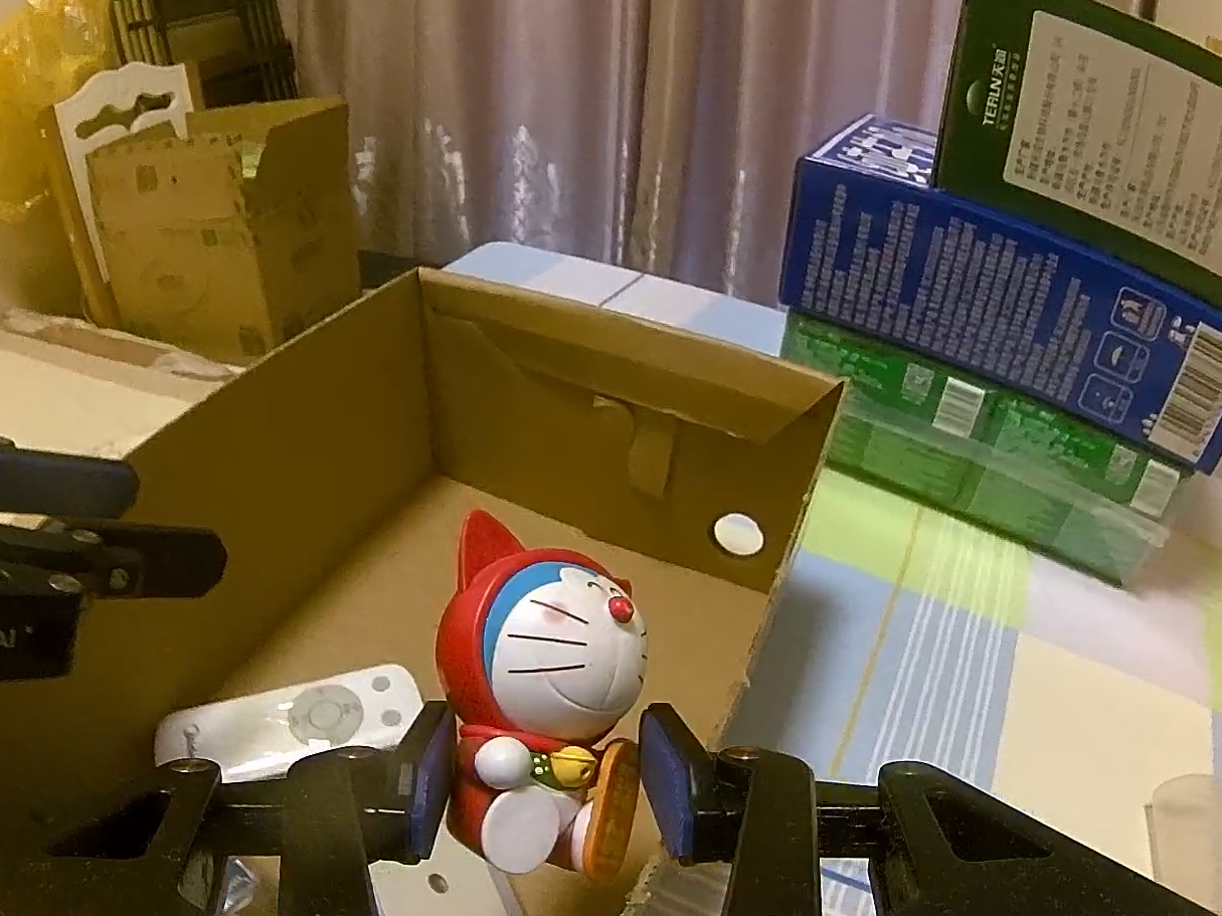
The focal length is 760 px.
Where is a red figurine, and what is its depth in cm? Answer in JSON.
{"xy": [541, 635], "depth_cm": 12.8}
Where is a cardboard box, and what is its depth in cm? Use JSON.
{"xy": [228, 227], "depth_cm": 97.6}
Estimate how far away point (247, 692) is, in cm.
32.0
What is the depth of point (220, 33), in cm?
136.9
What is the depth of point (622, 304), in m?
0.603
